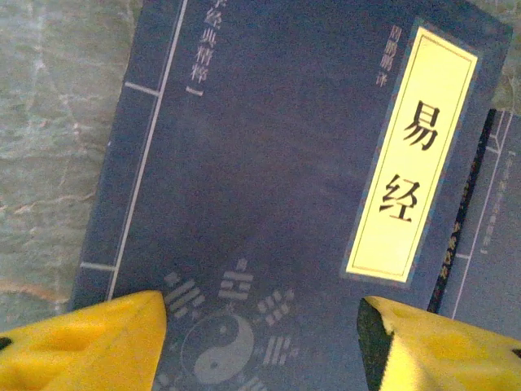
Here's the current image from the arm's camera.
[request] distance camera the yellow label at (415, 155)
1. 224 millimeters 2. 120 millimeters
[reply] 2. 120 millimeters
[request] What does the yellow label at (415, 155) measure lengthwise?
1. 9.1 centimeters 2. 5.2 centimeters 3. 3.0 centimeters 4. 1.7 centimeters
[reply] 1. 9.1 centimeters
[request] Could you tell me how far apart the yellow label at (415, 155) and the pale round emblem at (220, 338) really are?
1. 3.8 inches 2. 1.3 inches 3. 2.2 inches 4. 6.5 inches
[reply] 1. 3.8 inches
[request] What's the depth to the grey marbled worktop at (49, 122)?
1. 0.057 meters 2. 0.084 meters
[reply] 2. 0.084 meters
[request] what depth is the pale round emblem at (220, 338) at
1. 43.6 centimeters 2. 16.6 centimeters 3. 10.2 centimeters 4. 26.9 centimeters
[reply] 3. 10.2 centimeters
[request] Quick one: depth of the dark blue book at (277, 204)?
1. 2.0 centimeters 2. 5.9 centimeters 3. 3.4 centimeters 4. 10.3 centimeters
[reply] 4. 10.3 centimeters
